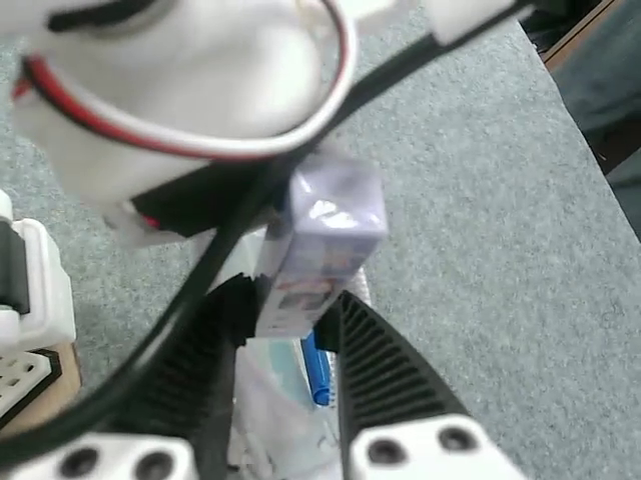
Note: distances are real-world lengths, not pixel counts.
If I drew a straight line from the point at (x=114, y=89) to the point at (x=536, y=329), how long would it be? Answer in a sentence.
The direct distance between the point at (x=114, y=89) and the point at (x=536, y=329) works out to 0.377 metres.

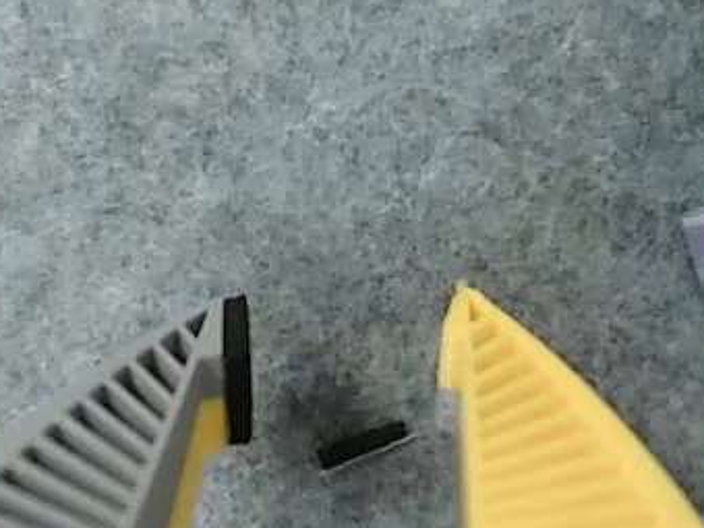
If I drew a straight line from the point at (x=46, y=452) to the point at (x=228, y=27), how long would it be? Answer in a sentence.
The direct distance between the point at (x=46, y=452) and the point at (x=228, y=27) works out to 0.068 metres.

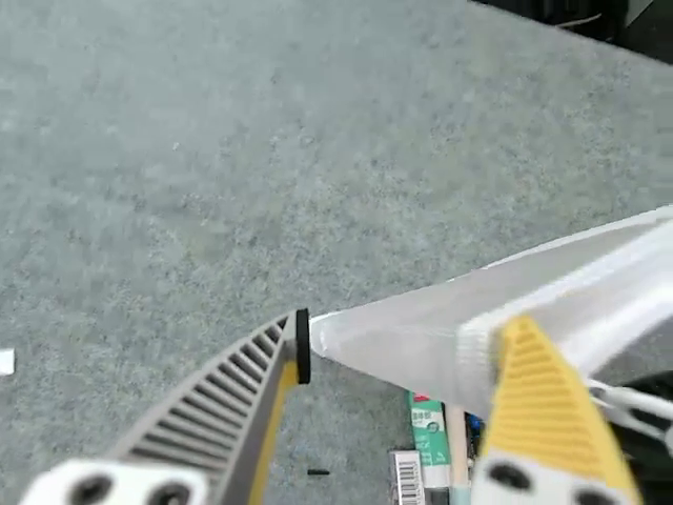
If I drew a straight line from the point at (x=553, y=59) to the point at (x=227, y=166), how long would it be? Answer in a sentence.
The direct distance between the point at (x=553, y=59) and the point at (x=227, y=166) works out to 0.270 metres.

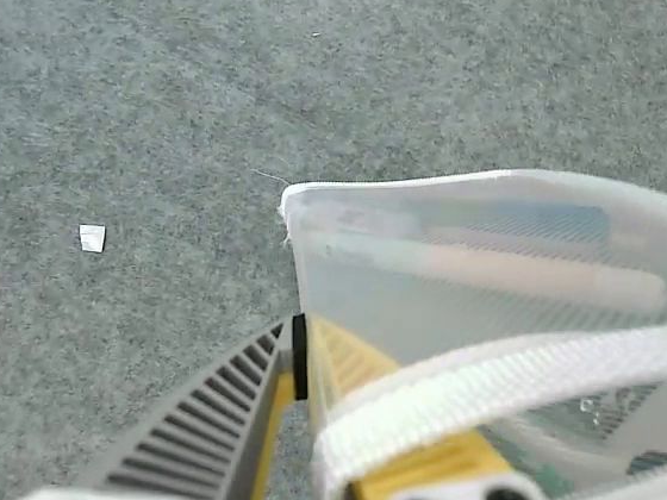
If I drew a straight line from the point at (x=330, y=497) to the point at (x=592, y=138), how long would it be? Answer in a sentence.
The direct distance between the point at (x=330, y=497) and the point at (x=592, y=138) works out to 0.318 metres.

